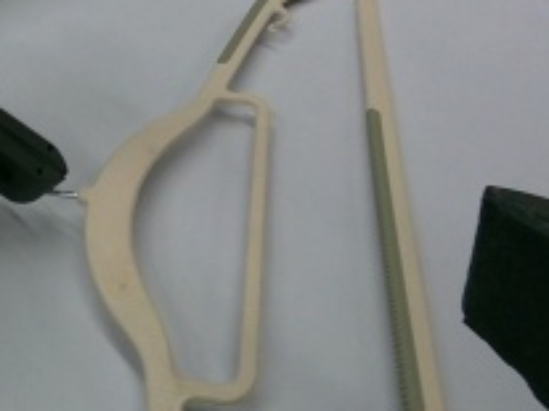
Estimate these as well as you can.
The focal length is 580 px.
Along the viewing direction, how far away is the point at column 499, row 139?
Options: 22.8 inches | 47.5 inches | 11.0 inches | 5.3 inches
11.0 inches
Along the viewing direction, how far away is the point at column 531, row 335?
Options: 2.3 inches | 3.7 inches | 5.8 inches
3.7 inches
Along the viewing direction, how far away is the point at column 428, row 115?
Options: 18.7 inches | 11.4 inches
11.4 inches
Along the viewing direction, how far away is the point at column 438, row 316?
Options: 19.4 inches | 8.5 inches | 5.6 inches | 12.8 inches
8.5 inches
